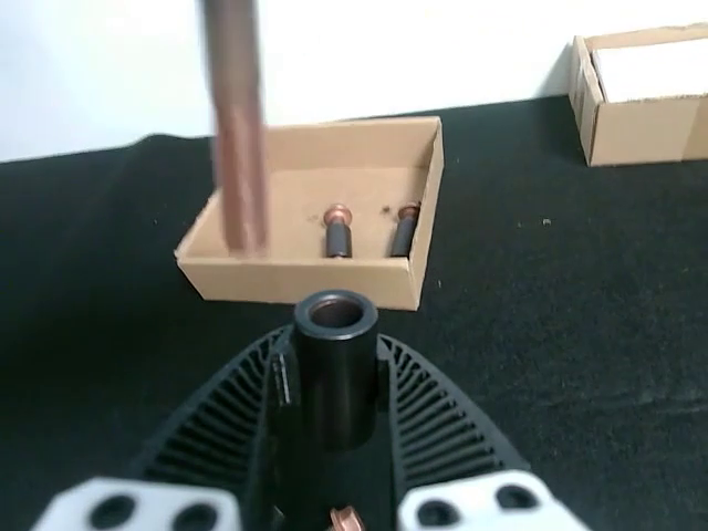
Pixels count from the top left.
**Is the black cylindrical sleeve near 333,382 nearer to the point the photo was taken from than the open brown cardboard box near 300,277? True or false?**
true

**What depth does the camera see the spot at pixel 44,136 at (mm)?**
About 527 mm.

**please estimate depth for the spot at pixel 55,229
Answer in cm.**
Roughly 46.3 cm from the viewpoint.

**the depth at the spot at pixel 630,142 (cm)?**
That's 35.0 cm.

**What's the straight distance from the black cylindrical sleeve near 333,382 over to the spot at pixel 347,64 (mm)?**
384 mm

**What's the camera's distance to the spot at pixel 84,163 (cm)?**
The depth is 54.2 cm.

